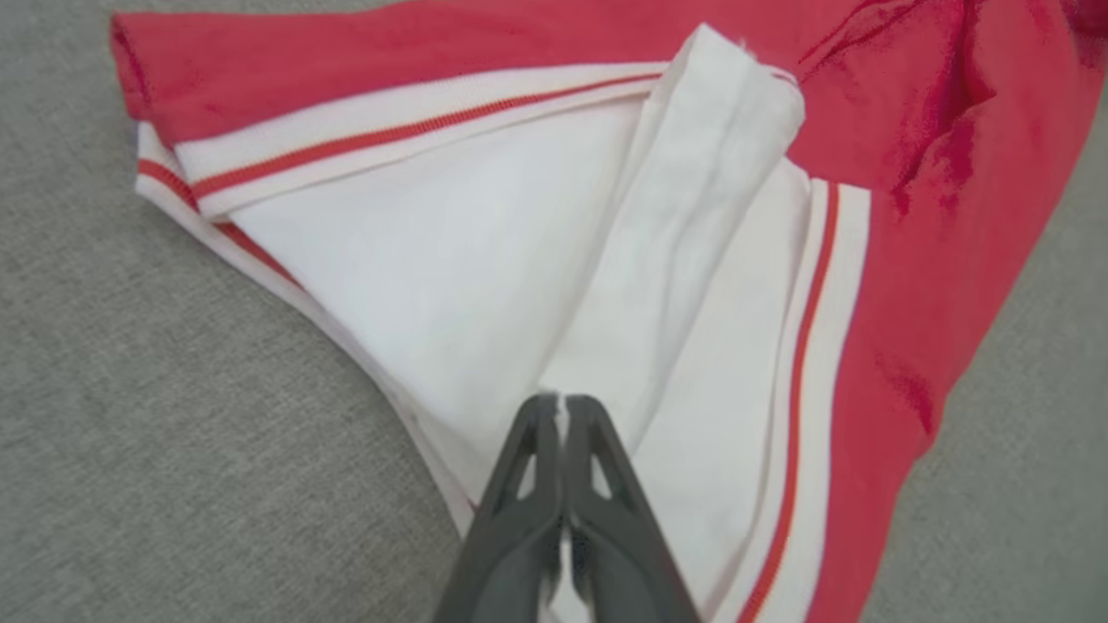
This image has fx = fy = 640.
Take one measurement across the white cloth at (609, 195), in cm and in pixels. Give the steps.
Physical span ≈ 22.0 cm
Opposite edges: (219, 14), (970, 363)
Apparent span = √((970 − 219)² + (363 − 14)²) = 828 px
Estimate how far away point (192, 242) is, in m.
0.138
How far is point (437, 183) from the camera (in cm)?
14.8
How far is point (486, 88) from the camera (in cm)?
15.7
